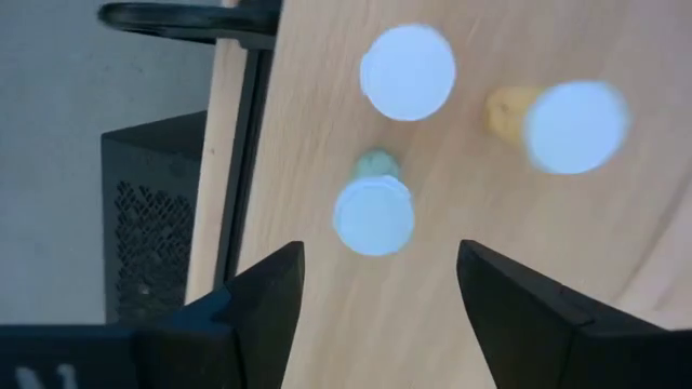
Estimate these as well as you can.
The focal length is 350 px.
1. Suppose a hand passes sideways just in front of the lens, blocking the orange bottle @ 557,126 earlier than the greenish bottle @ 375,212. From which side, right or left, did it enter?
Right.
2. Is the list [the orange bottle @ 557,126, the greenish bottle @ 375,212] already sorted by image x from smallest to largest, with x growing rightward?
No.
